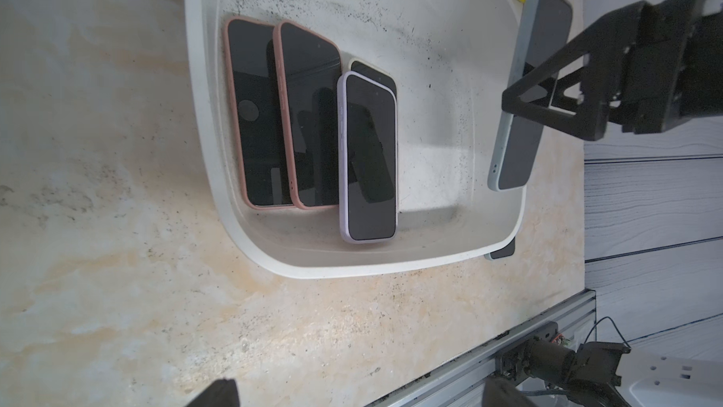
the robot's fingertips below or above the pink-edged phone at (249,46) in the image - below
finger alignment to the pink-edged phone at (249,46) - left 8 cm and up 12 cm
